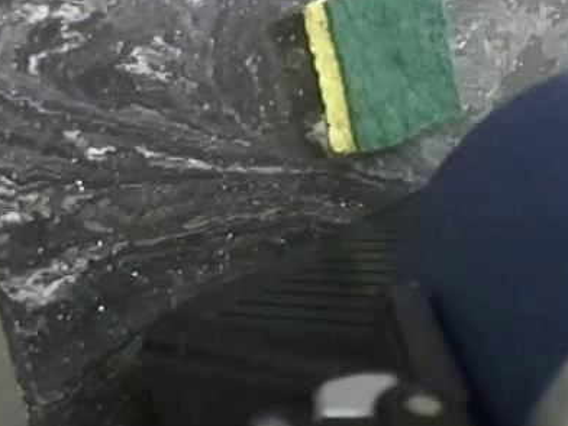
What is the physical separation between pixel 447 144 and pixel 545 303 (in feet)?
1.400

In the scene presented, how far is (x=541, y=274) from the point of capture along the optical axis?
0.451 feet

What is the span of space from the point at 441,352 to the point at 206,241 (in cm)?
30.6

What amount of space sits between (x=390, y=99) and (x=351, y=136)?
0.030 meters

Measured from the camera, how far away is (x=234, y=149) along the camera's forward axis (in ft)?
1.497

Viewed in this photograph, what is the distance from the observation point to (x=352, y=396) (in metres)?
0.138

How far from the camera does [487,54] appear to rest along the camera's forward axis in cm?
57.5

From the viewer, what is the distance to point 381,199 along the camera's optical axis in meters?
0.515

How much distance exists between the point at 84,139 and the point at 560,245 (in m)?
0.293

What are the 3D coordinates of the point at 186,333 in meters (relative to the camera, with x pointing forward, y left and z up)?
(0.373, 0.035, -0.043)

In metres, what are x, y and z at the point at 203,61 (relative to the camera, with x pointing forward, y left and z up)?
(0.445, 0.034, 0.063)

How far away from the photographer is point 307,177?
0.485 metres

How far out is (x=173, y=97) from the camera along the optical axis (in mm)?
434

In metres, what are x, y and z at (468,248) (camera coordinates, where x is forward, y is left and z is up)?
(0.161, -0.028, -0.005)

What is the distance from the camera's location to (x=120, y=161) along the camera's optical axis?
1.370ft

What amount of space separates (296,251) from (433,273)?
0.297 meters

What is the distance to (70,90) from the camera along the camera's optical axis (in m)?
0.402
